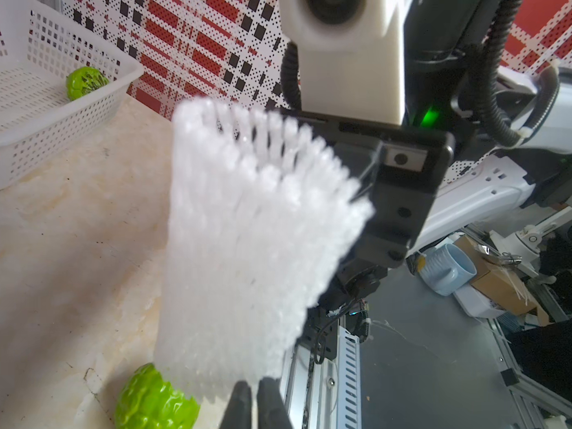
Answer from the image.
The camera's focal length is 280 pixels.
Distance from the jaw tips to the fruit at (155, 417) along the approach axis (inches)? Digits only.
3.1
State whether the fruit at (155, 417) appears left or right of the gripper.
left
